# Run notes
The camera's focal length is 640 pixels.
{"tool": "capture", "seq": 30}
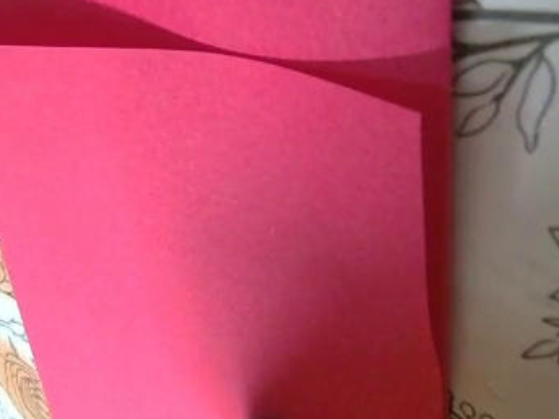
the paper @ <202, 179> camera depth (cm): 8
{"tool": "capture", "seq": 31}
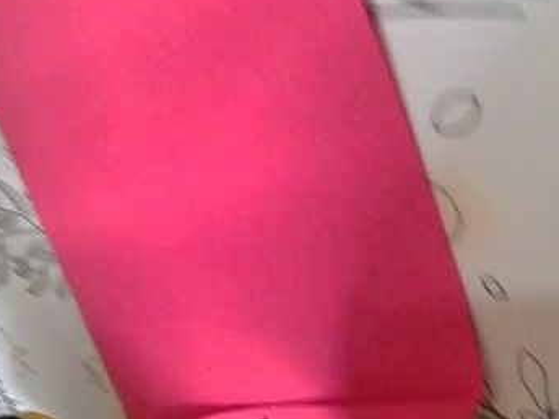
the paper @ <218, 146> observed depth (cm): 11
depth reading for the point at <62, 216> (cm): 15
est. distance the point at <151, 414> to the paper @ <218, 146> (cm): 7
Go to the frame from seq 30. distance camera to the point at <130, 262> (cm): 9
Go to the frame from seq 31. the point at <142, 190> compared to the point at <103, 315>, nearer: point at <142, 190>
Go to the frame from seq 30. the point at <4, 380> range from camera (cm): 16
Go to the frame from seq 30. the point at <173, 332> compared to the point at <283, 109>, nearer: point at <283, 109>
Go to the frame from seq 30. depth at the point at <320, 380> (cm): 8
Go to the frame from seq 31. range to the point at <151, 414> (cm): 15
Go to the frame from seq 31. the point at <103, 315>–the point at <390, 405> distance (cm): 8
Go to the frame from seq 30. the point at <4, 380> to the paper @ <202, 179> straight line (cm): 11
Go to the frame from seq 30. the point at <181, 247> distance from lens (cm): 8
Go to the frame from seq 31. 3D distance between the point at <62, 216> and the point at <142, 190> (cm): 4
